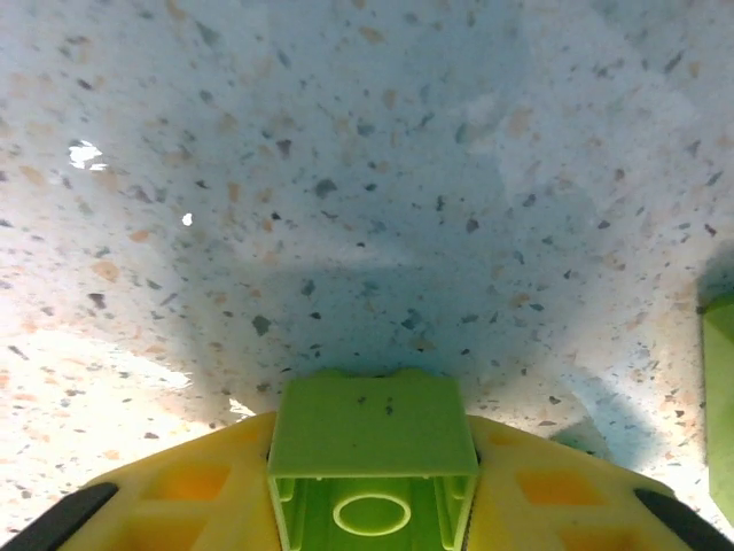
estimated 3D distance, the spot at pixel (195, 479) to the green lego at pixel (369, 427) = 28 millimeters
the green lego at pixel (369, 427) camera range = 73 millimeters
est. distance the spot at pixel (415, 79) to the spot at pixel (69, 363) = 79 millimeters
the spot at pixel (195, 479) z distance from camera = 70 millimeters
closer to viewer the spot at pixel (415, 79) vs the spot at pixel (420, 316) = the spot at pixel (415, 79)
